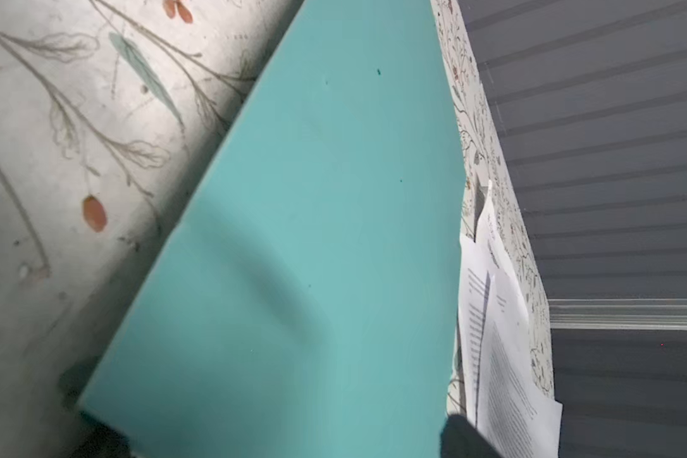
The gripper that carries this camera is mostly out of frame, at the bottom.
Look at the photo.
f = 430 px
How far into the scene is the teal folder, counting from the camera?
Approximately 0.136 metres.
